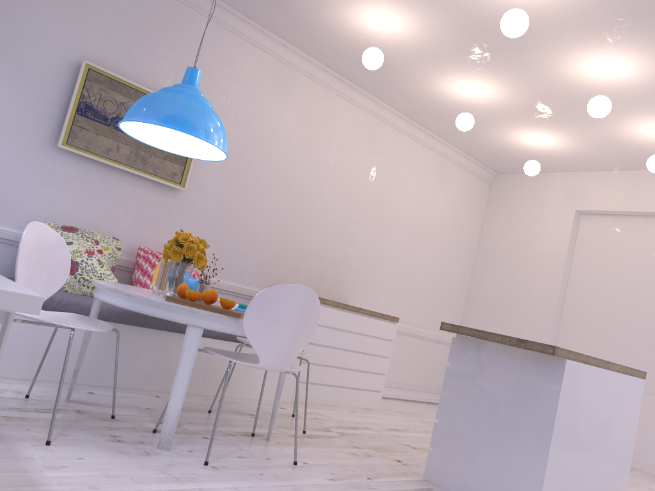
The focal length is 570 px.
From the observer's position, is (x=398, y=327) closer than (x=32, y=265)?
No

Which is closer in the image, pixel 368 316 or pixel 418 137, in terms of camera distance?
pixel 368 316

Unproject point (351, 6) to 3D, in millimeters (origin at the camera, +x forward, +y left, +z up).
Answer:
(4123, -174, 1736)

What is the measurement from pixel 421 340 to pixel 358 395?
71.6 inches

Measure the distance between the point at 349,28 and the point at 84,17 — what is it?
1924 millimetres

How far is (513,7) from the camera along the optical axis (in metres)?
3.68

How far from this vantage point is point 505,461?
2774 millimetres

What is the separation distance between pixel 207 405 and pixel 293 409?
0.60m

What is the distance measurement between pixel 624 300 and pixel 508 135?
82.0 inches

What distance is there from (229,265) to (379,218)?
1843mm

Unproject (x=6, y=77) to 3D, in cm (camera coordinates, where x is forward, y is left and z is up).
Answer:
(362, 205, 108)

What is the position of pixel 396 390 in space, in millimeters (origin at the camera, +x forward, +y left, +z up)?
(6298, -771, -1616)

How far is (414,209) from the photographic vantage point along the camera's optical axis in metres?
6.30

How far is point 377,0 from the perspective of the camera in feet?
13.0

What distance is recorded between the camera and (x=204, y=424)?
3.10 meters

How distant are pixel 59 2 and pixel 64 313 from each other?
227 cm

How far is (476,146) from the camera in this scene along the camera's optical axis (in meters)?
6.38

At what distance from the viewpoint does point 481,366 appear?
2.99 m

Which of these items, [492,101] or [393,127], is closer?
[492,101]

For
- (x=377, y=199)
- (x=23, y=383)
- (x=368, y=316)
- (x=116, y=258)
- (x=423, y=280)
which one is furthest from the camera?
(x=423, y=280)

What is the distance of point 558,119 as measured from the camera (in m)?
5.17

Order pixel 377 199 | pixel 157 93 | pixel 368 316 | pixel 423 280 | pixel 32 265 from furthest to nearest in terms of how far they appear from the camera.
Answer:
pixel 423 280 → pixel 377 199 → pixel 368 316 → pixel 157 93 → pixel 32 265

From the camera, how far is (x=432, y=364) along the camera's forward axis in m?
6.70
